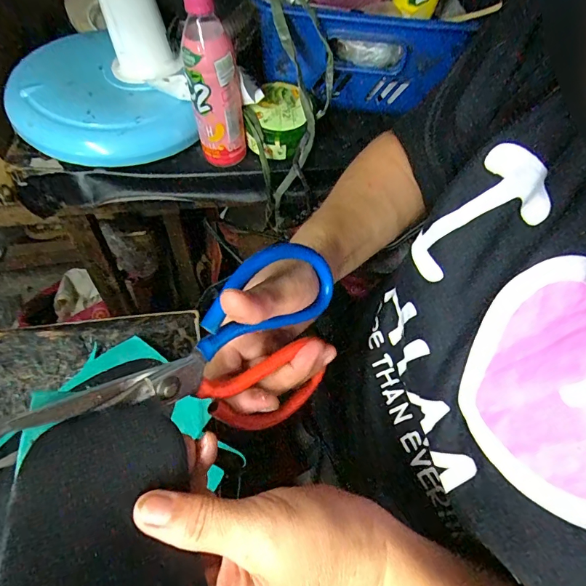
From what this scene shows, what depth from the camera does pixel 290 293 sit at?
23.2 cm

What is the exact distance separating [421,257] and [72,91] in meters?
0.543

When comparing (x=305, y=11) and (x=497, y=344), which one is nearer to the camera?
(x=497, y=344)

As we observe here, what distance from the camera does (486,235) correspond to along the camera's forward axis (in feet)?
0.751

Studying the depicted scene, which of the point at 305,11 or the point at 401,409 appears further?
the point at 305,11

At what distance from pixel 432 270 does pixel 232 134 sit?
15.15 inches

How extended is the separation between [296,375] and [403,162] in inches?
8.80

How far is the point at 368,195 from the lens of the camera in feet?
1.109

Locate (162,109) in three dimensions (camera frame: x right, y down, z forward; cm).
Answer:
(-18.1, -25.5, 56.4)

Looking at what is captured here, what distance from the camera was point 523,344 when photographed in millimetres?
209

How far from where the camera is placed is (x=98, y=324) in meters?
0.342

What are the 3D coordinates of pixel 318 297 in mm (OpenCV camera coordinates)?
(16, 3, 257)

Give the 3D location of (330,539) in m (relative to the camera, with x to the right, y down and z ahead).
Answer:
(0.016, 0.108, 0.177)

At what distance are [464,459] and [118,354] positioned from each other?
25.5cm

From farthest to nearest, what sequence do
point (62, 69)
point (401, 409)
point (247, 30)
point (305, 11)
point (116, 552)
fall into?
1. point (247, 30)
2. point (62, 69)
3. point (305, 11)
4. point (401, 409)
5. point (116, 552)

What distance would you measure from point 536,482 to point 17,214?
0.925 meters

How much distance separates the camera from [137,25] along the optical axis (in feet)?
2.000

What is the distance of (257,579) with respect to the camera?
0.168m

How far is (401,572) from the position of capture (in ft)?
0.620

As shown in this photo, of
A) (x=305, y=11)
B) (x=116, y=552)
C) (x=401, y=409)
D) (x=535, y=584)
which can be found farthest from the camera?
(x=305, y=11)

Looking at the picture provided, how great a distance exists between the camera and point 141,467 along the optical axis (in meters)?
0.184

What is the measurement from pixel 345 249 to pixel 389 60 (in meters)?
0.360
